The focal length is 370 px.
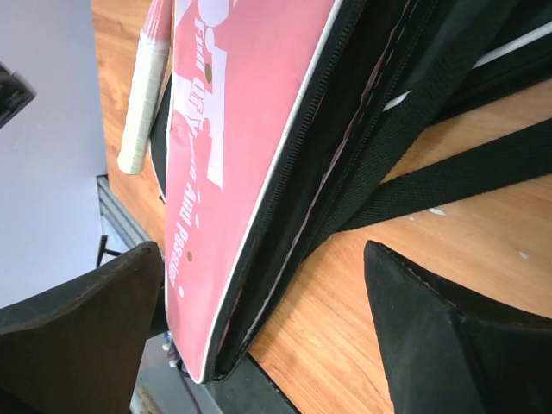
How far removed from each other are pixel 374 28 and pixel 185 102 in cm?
15.2

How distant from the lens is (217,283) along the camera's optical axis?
10.07 inches

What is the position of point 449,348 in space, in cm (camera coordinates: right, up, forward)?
(3.7, -3.0, 8.1)

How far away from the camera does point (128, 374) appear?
0.370 feet

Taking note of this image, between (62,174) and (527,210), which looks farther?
(62,174)

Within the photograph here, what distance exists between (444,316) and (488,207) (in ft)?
0.297

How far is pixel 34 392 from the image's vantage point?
0.219 feet

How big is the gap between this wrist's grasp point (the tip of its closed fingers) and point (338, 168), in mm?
63

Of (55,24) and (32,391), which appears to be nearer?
(32,391)

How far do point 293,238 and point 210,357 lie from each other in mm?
137

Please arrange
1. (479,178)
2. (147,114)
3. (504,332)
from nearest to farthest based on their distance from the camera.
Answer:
(504,332), (479,178), (147,114)

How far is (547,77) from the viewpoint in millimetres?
128

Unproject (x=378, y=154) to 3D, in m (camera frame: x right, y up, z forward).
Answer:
(0.048, 0.025, 0.176)

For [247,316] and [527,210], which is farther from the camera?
[247,316]

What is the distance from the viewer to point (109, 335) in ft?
0.323

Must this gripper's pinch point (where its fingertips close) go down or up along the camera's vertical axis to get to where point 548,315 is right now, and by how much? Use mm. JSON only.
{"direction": "down", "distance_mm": 25}

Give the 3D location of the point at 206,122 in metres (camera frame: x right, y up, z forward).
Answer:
(-0.044, 0.054, 0.234)

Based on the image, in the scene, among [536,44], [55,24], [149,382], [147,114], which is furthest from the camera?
[149,382]

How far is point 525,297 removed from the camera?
0.151 meters

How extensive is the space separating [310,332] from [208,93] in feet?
0.582

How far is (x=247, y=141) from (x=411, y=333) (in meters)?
0.128

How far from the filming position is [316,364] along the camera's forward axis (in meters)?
0.270

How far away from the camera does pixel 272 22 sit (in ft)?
0.545

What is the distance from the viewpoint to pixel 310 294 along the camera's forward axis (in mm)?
257

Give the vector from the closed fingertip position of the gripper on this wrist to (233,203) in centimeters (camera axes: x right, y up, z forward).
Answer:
(-1.4, 2.0, 7.1)

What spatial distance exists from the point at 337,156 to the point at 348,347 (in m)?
0.131

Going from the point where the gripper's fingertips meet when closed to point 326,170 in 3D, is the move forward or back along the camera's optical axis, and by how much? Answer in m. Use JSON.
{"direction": "forward", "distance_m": 0.033}
